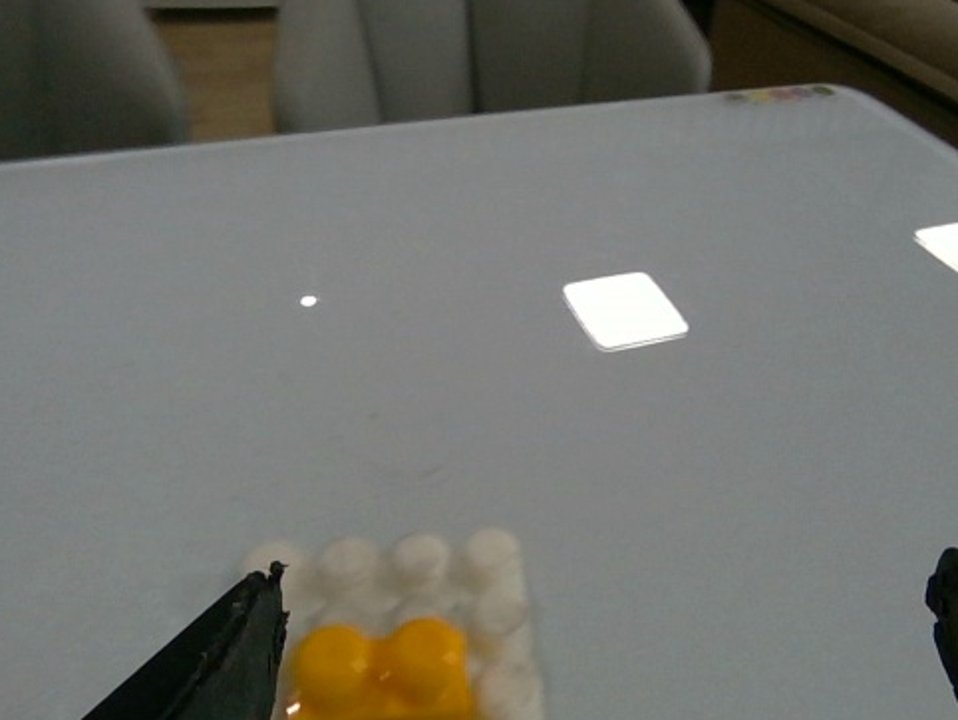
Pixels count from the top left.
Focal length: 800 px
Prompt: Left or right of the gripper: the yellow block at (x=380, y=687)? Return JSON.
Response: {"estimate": "left"}

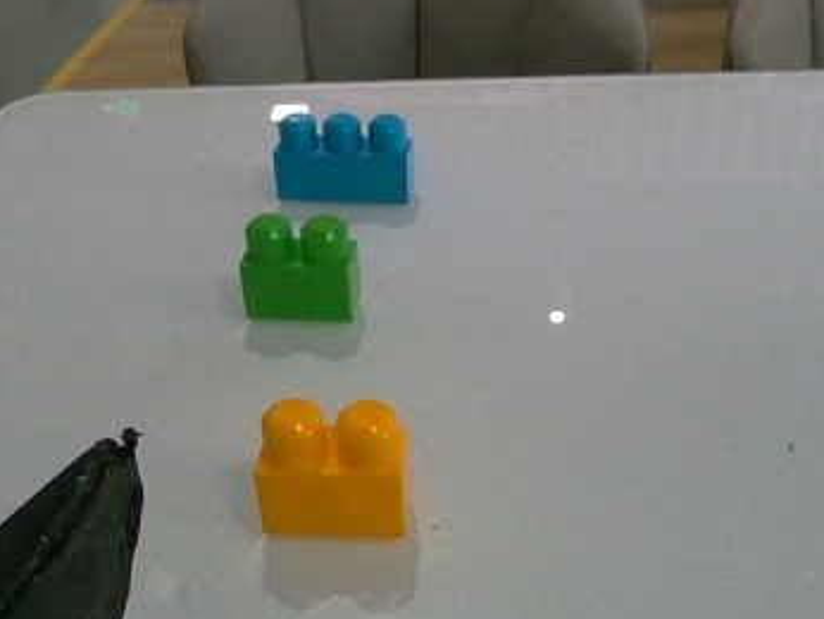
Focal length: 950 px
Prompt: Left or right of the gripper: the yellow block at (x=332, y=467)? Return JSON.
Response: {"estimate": "left"}

